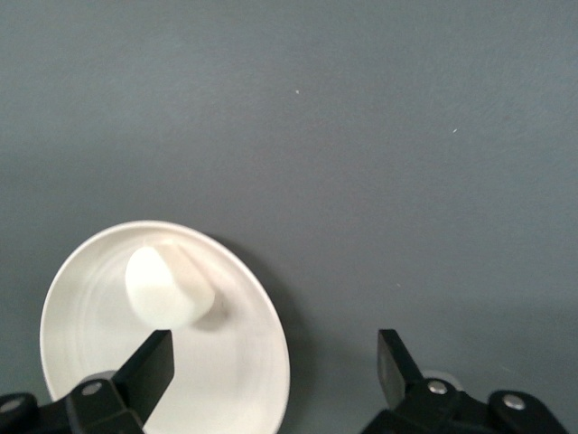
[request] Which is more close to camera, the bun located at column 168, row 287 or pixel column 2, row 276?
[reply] the bun located at column 168, row 287
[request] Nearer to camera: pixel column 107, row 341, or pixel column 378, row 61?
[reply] pixel column 378, row 61
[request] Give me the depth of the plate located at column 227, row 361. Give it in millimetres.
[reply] 262 mm
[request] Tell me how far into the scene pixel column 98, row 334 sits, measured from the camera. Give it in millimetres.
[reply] 280 mm
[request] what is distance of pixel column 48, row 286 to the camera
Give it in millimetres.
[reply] 294 mm
